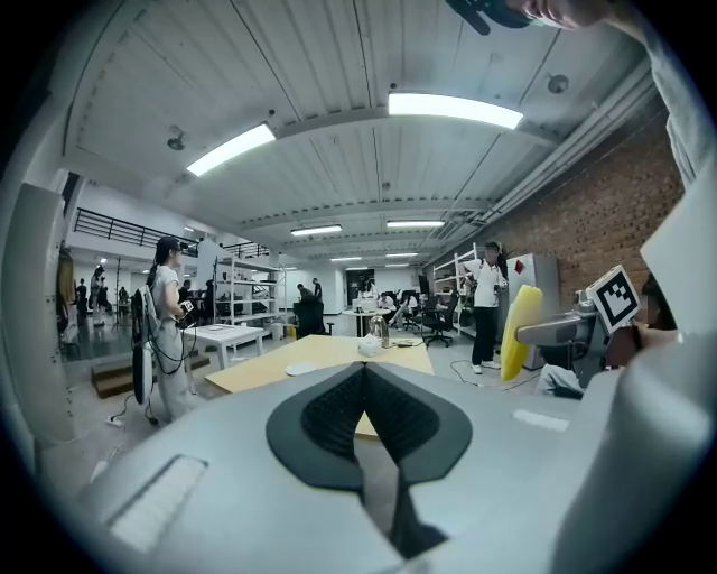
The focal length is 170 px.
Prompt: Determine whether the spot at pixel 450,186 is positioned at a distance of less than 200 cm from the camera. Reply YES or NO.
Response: NO

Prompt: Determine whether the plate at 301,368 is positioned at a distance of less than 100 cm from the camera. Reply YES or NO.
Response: YES

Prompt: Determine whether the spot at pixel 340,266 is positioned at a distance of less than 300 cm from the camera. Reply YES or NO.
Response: NO

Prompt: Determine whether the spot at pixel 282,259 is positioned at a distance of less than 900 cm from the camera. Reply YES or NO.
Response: YES

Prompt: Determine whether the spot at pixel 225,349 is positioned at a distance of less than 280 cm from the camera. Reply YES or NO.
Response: YES

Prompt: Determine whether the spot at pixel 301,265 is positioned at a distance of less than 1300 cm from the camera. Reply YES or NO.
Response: YES

